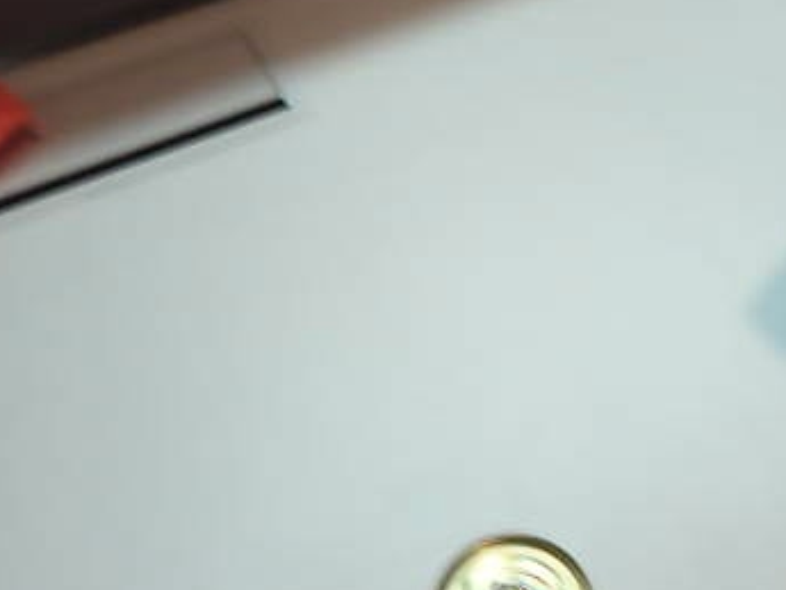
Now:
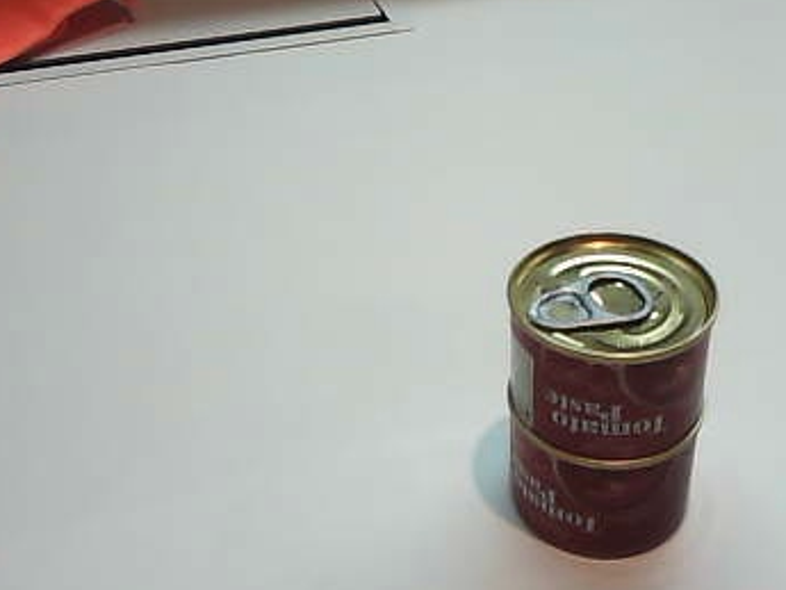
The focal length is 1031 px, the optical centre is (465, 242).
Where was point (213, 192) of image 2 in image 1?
[158, 376]
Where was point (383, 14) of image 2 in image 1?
[278, 95]
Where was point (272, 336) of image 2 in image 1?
[239, 552]
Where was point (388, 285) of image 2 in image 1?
[331, 475]
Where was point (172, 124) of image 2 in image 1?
[104, 285]
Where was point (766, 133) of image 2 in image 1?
[646, 224]
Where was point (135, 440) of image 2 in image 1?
out of view
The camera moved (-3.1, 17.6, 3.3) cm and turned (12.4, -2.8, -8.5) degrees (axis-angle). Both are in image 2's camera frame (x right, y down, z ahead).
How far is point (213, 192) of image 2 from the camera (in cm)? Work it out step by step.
Same point in image 1: (158, 376)
Lens distortion: small
Corrected for the turn = (158, 376) rotated by (-12.4, 2.8, 8.5) degrees = (165, 563)
Shift in y = 563 - 192 = 371 px
Pixels from centre = 563 - 242 = 321 px
Depth = (focal length * move down - pixels from centre * move ahead) / shift = (1031 * 17.6 - 321 * 3.3) / 371 = (18145.6 - 1059.3) / 371 = 17086.3 / 371 = 46.1 cm
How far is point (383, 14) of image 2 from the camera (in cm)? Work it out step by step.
Same point in image 1: (278, 95)
Lens distortion: small
Corrected for the turn = (278, 95) rotated by (-12.4, 2.8, 8.5) degrees = (338, 297)
Shift in y = 297 - 14 = 283 px
Pixels from centre = 297 - 242 = 55 px
Depth = (focal length * move down - pixels from centre * move ahead) / shift = (1031 * 17.6 - 55 * 3.3) / 283 = (18145.6 - 181.5) / 283 = 17964.1 / 283 = 63.5 cm
